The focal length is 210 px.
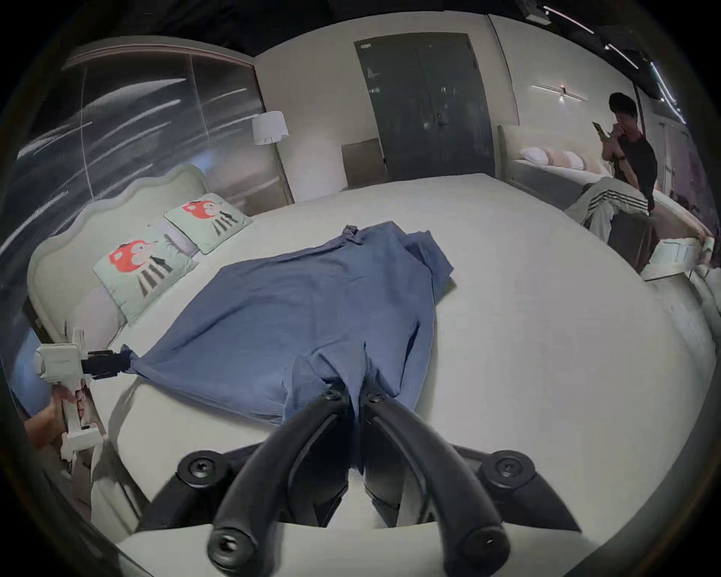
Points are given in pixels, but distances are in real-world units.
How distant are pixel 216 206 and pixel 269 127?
4.204 ft

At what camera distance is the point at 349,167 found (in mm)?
1810

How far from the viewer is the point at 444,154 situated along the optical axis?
222.1 cm

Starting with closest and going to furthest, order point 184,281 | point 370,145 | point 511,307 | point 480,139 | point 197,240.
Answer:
point 511,307 → point 184,281 → point 197,240 → point 370,145 → point 480,139

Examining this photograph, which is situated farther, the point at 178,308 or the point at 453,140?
the point at 453,140

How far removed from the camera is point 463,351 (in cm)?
20.5

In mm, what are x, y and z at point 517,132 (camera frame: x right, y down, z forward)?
(1906, -1906, 1639)

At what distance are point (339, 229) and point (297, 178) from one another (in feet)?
8.17

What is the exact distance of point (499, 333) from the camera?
0.21 metres

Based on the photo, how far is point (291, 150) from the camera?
7.706 feet

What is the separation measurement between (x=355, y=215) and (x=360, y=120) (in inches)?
89.82

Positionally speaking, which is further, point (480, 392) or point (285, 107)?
point (285, 107)

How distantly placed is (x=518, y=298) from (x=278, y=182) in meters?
2.94

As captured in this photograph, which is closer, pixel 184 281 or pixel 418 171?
pixel 184 281

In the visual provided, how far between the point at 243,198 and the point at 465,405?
2399mm

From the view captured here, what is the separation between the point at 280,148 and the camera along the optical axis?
2.34 m

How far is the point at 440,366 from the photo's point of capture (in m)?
0.20

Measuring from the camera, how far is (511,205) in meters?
0.52

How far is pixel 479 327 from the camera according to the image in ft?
0.73

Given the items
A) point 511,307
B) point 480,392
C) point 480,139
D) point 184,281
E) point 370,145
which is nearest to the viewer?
point 480,392

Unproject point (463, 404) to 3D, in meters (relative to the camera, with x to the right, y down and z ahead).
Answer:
(0.092, 0.103, 0.159)

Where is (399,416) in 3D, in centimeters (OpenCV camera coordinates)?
(1.6, 5.0, 7.4)

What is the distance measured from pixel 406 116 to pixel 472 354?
284.6 cm
